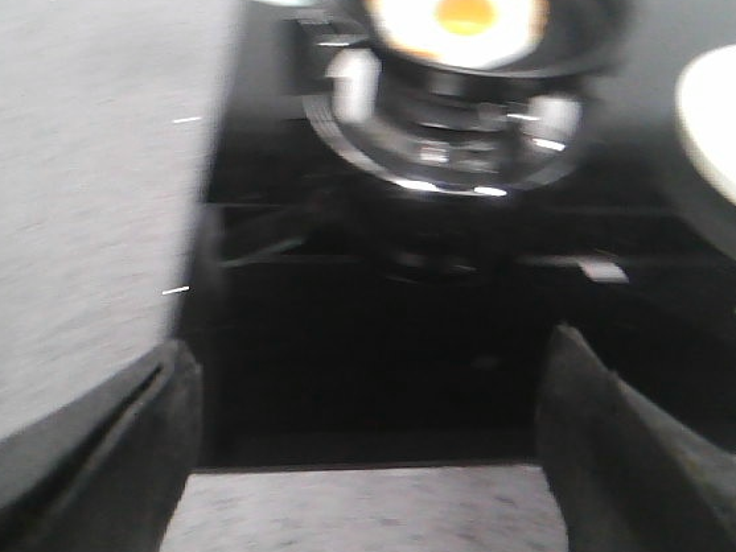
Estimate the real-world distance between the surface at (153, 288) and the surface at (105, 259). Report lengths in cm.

Approx. 3.2 cm.

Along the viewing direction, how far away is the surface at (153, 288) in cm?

Approx. 31.6 cm.

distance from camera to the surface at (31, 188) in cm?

Approx. 35.1 cm.

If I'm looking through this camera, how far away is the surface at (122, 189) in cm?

Approx. 35.3 cm.

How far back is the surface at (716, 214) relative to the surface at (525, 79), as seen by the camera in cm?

Approx. 7.3 cm.

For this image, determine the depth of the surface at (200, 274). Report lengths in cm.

Approx. 32.0 cm.

